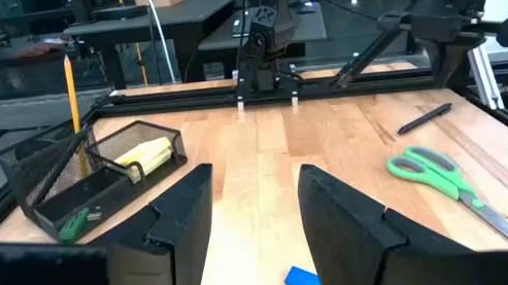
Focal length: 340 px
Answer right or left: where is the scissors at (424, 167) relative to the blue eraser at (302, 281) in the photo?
Right
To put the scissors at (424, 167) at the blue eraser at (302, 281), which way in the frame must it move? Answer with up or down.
Down
